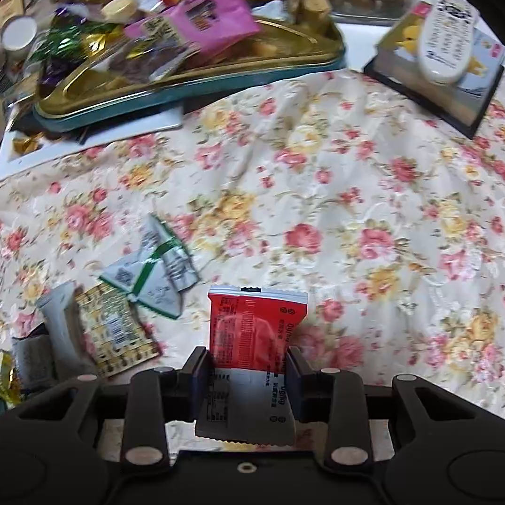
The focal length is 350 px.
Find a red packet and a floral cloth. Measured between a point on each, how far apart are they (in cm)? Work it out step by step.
Red packet: pixel (252, 323), depth ≈ 13.9 cm
Floral cloth: pixel (440, 260), depth ≈ 23.7 cm
Difference in the image plane ≈ 14.5 cm
Depth difference = 23.7 − 13.9 = 9.8 cm
Total distance = √(difference in the image plane² + depth difference²) = √(14.5² + 9.8²) = 17.5 cm
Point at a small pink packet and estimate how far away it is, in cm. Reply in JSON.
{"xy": [210, 18], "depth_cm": 24.1}
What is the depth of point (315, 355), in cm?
23.1
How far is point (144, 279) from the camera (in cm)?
23.0
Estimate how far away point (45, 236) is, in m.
0.282
